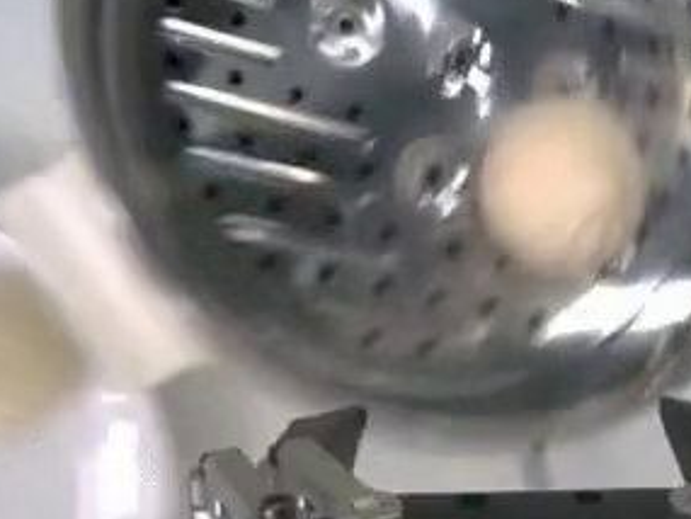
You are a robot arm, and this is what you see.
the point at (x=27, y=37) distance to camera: 0.471 m
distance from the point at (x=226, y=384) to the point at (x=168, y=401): 0.033 m
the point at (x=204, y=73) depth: 0.345 m
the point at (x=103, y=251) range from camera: 0.294 m
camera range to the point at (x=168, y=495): 0.480 m
